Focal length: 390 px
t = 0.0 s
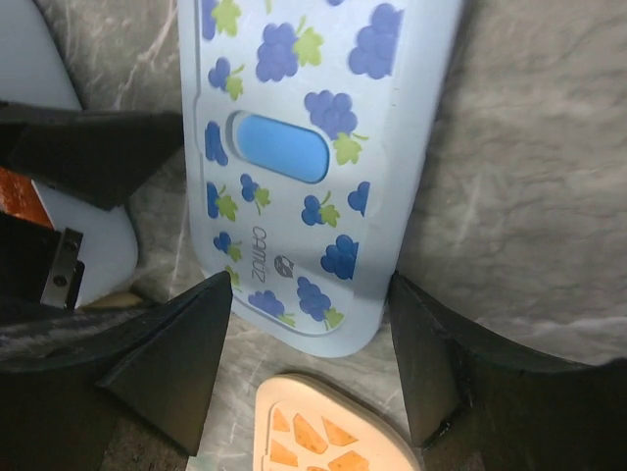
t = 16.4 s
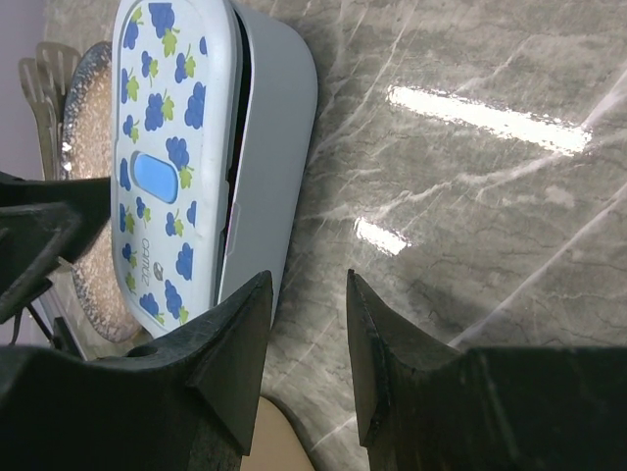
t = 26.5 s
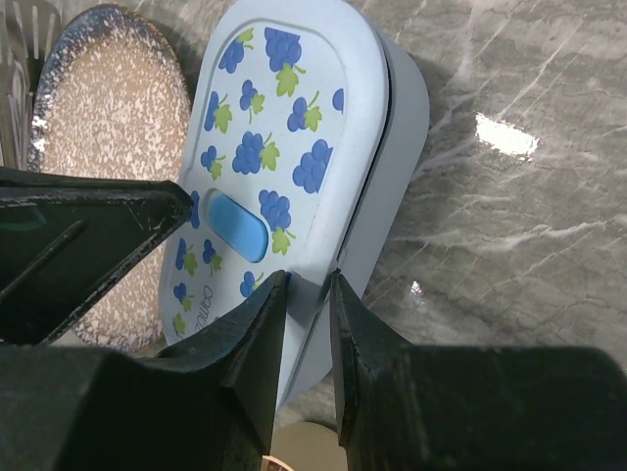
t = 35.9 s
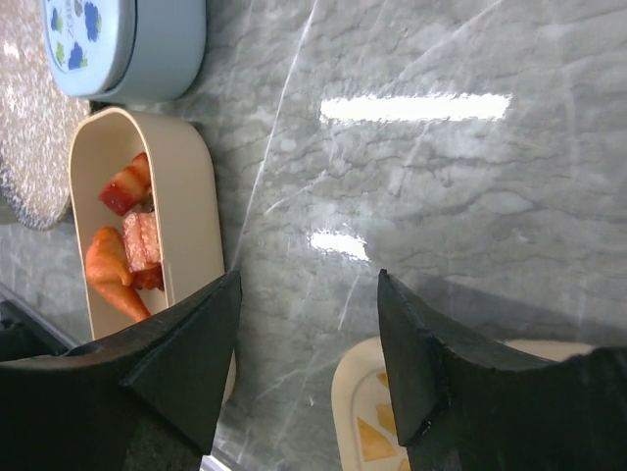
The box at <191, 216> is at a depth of 0.206 m.
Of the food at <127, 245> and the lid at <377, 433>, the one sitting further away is the food.
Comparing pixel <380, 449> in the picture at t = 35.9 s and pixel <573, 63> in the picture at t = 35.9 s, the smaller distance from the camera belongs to pixel <573, 63> in the picture at t = 35.9 s.
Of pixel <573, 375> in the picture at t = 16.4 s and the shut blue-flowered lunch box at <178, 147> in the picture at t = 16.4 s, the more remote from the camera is the shut blue-flowered lunch box at <178, 147> in the picture at t = 16.4 s.
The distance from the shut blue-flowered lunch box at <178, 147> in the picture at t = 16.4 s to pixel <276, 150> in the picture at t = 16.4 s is 0.048 m.
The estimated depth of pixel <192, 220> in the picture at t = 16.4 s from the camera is 0.179 m.
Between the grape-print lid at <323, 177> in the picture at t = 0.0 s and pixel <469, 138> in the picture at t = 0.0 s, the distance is 0.049 m.
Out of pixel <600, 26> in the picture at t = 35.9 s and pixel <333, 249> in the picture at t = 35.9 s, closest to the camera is pixel <600, 26> in the picture at t = 35.9 s.
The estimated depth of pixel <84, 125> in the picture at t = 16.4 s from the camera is 0.410 m.
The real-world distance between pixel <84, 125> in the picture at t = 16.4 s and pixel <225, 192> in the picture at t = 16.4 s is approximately 0.337 m.
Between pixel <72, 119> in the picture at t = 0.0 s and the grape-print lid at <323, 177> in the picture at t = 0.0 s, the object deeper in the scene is pixel <72, 119> in the picture at t = 0.0 s.
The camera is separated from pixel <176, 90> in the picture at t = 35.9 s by 0.223 m.
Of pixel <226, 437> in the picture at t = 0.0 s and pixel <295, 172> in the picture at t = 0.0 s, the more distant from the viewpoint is pixel <226, 437> in the picture at t = 0.0 s.
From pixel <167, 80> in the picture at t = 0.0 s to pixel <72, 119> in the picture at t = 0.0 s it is 0.043 m.
